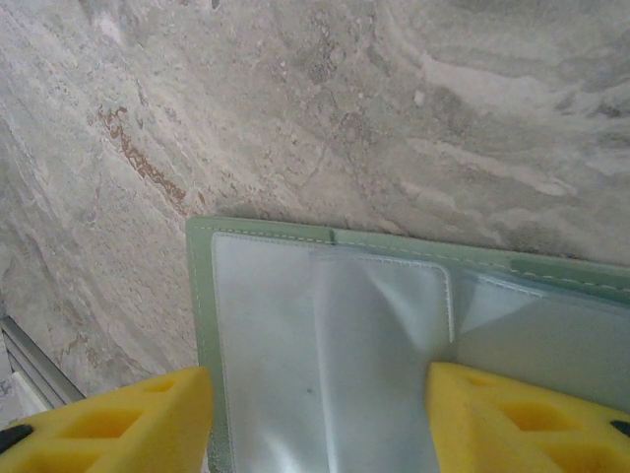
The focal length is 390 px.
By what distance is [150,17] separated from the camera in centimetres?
13.6

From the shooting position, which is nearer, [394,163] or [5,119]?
[394,163]

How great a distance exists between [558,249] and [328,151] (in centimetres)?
5.7

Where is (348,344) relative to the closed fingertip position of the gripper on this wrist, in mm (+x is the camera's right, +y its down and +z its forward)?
(8, -6, 11)

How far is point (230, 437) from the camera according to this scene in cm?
15.5

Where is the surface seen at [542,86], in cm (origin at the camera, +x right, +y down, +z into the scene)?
(4.1, -2.7, 6.8)

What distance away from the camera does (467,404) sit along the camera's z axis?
7.1 centimetres

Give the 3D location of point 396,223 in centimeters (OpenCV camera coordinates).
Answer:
(1.9, -0.3, 9.4)

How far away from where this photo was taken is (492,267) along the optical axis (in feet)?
0.263

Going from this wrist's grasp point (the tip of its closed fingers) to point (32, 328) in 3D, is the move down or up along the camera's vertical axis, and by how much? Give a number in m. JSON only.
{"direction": "down", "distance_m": 0.053}

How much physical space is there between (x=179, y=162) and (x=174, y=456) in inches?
4.12

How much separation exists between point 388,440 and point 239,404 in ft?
0.214

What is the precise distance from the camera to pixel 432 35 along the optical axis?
0.256 ft

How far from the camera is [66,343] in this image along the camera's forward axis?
0.303m

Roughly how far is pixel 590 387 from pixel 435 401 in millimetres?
31

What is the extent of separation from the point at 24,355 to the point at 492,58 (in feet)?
1.750

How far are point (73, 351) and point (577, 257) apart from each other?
13.33 inches

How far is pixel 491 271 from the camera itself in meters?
0.080

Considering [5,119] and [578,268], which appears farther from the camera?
[5,119]

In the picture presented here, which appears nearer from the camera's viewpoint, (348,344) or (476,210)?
(476,210)

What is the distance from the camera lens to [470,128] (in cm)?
7.8

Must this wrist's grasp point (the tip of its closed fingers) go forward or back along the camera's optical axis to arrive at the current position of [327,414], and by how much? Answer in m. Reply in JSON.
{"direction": "forward", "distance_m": 0.022}

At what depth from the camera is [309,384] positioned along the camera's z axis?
0.119 metres

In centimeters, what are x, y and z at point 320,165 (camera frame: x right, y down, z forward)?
(0.1, -1.9, 10.4)

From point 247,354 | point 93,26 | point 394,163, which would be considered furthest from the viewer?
point 93,26

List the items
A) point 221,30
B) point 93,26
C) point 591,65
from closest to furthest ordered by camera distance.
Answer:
1. point 591,65
2. point 221,30
3. point 93,26

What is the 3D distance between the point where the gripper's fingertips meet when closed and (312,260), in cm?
3.2
